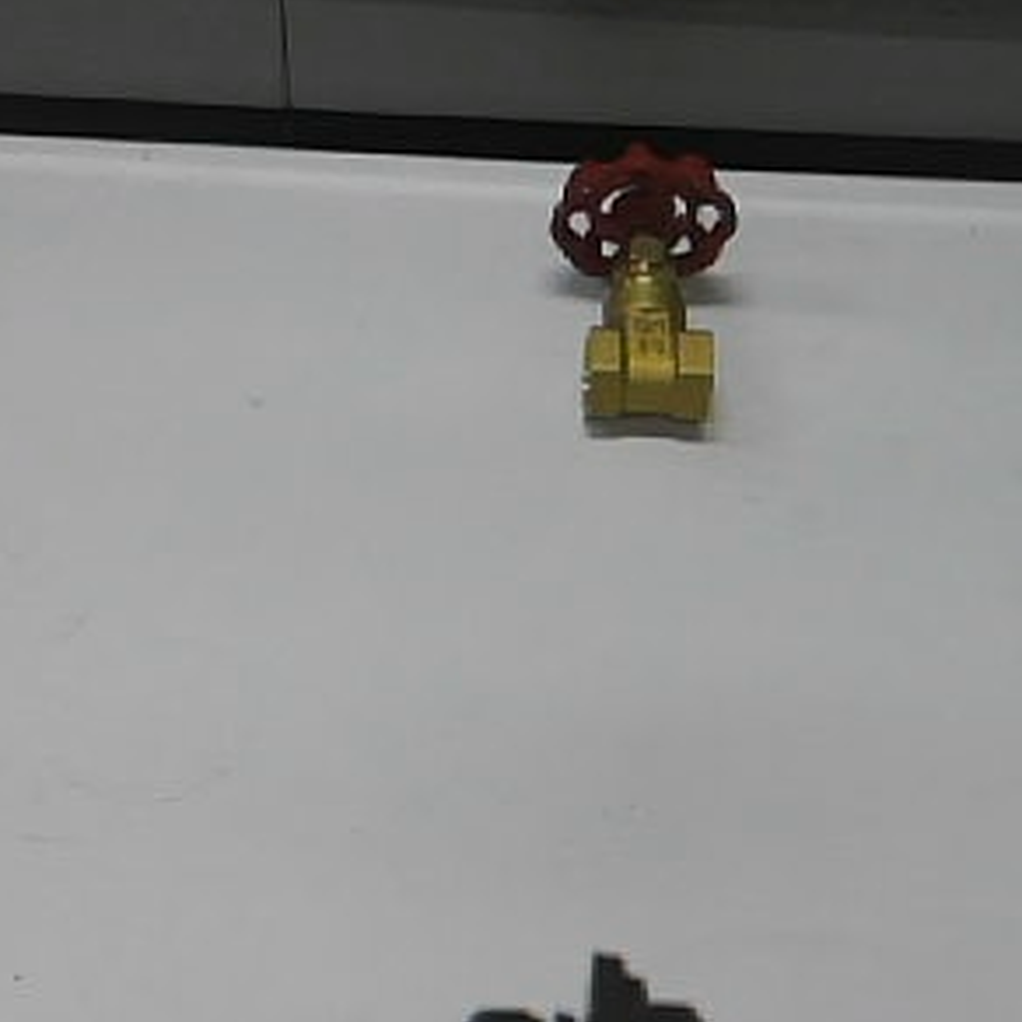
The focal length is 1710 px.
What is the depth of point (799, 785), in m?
0.405
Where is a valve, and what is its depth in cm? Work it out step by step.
Pixel: (649, 218)
Endpoints: (635, 416), (645, 150)
Size in pixels = sqrt((645 - 635)**2 + (416 - 150)**2) = 266 px
Physical size ~ 7.2 cm
Distance = focal length * physical size / size in pixels = 1710 * 7.2 / 266 = 46.3 cm
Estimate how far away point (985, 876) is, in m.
0.392
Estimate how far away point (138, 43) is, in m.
0.526
